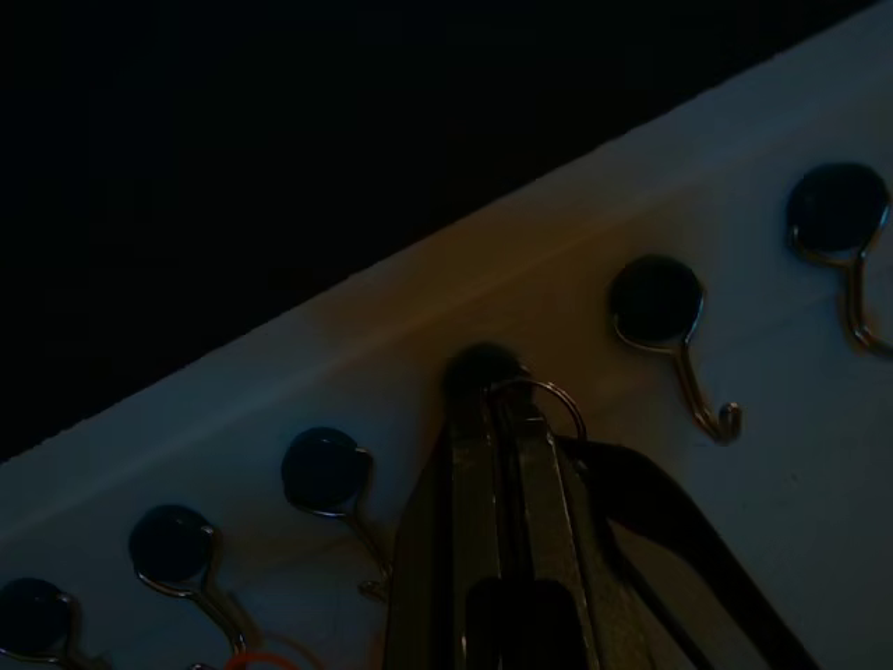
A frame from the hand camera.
Give me the signed offset of the black round knob from the camera along each of the axes x right, y down, z forward, in millimeters. [-67, 49, 134]
pos of the wall hook relative to cam, x right, y down, z forward, in millimeters [45, -9, 123]
